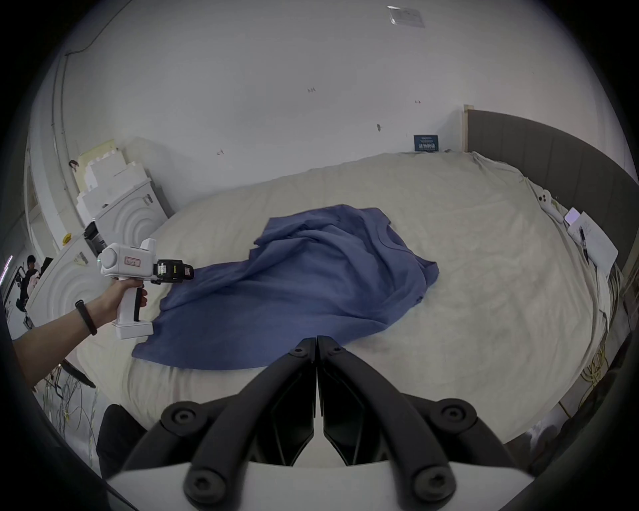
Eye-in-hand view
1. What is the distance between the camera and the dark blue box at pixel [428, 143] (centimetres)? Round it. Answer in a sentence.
Its depth is about 92 centimeters.
